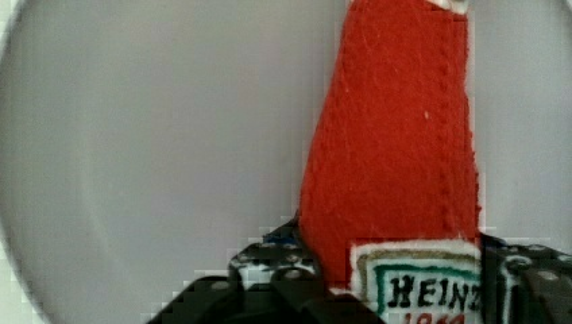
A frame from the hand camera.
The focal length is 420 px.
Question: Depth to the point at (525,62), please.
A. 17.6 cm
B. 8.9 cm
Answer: A

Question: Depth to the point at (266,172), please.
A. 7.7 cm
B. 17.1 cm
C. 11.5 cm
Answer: B

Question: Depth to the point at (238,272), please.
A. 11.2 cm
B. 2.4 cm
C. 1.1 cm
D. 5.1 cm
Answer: A

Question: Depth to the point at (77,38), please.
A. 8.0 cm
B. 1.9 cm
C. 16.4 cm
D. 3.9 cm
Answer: C

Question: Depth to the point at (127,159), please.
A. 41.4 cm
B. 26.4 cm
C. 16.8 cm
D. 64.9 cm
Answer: C

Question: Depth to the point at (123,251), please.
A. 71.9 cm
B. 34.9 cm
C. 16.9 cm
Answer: C

